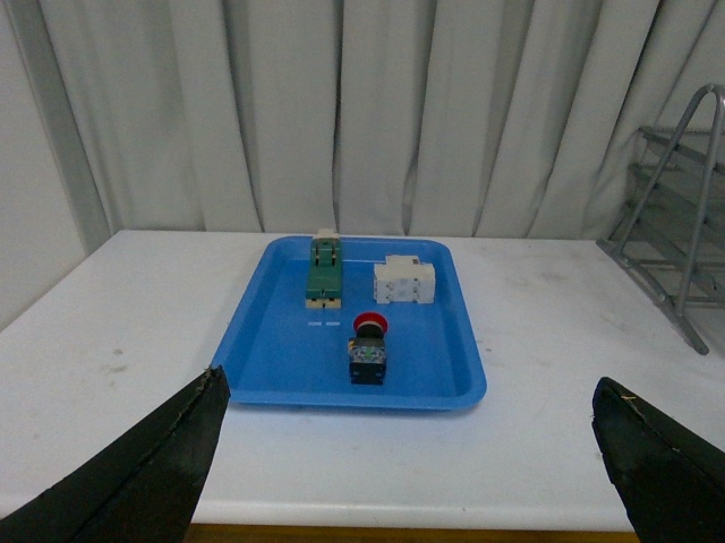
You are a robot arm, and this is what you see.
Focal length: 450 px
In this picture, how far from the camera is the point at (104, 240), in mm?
738 millimetres
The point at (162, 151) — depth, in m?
0.669 metres
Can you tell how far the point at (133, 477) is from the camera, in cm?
6.7 centimetres
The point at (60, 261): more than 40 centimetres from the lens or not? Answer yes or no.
yes
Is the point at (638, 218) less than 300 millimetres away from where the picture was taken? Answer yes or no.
no
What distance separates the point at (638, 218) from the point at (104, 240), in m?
0.830 metres
